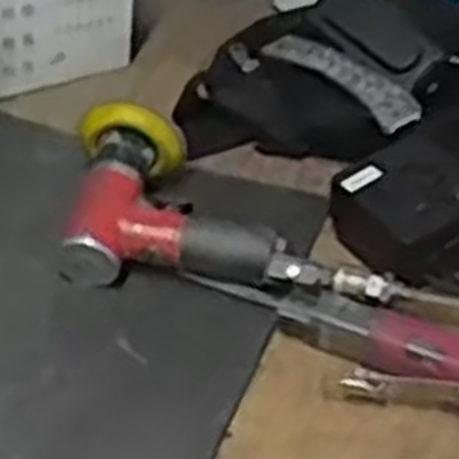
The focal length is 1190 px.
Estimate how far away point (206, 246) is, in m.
0.72
